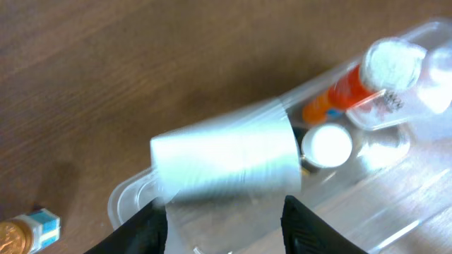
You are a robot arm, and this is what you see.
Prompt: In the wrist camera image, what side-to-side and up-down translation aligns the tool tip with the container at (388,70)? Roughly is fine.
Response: 102 millimetres right; 42 millimetres up.

